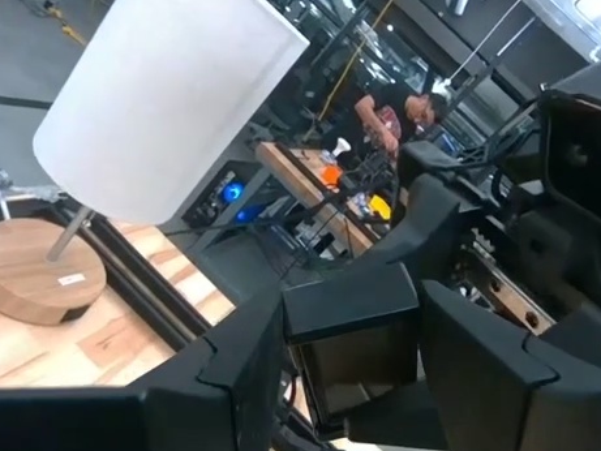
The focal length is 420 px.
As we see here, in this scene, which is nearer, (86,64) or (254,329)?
(254,329)

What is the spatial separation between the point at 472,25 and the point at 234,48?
14.222ft

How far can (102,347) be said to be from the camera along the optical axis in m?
0.515

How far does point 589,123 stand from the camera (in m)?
0.126

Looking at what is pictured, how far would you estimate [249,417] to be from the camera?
67 mm

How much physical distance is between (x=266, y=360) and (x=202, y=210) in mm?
2496

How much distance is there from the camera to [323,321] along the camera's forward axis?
0.103 meters

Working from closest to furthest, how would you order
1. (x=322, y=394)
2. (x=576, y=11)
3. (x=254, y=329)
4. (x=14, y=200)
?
1. (x=254, y=329)
2. (x=322, y=394)
3. (x=14, y=200)
4. (x=576, y=11)

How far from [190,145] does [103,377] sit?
287 millimetres

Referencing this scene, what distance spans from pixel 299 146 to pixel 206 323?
5.902 feet

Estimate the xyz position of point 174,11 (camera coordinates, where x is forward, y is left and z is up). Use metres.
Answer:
(0.347, 0.103, 0.175)

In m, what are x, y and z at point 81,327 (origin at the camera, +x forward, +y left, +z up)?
(0.516, 0.264, -0.124)

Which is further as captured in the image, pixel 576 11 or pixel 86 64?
pixel 576 11

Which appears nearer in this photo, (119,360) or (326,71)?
(119,360)

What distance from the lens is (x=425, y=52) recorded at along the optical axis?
4043mm

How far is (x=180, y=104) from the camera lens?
1.251ft

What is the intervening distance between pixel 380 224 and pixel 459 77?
8.773 ft

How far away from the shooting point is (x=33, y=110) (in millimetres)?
2573

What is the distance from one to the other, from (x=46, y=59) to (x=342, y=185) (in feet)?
8.587

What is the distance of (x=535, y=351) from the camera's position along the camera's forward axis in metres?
0.067

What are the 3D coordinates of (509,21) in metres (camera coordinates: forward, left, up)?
(3.854, -1.946, 1.903)

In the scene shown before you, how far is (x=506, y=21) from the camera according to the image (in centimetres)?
385.8

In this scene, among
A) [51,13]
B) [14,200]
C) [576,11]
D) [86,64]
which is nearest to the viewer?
[86,64]
